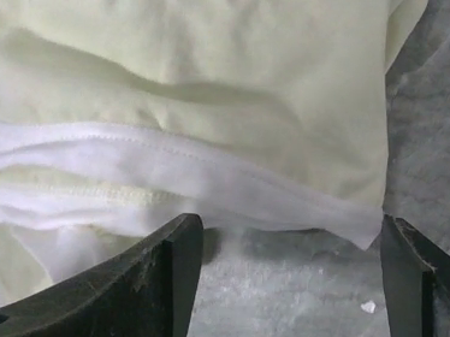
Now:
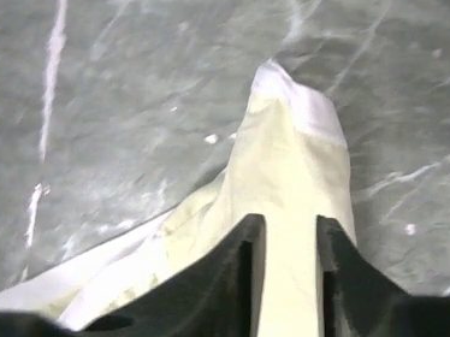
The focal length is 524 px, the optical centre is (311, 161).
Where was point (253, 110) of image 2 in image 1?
hidden
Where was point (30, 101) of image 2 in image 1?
hidden
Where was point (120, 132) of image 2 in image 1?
[253, 300]
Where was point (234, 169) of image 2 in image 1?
out of view
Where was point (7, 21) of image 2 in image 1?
hidden
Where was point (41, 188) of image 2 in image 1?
out of view
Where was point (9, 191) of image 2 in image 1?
out of view
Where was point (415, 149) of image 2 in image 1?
out of view
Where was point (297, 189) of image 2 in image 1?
out of view
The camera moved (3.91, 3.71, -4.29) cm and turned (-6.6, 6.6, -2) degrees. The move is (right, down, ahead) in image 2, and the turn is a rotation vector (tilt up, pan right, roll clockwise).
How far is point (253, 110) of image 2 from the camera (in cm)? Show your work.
In image 1: hidden, so can't triangulate
Depth by eye ≈ 21.1 cm
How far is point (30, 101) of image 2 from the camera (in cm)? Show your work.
In image 1: hidden, so can't triangulate
Depth by eye ≈ 21.6 cm
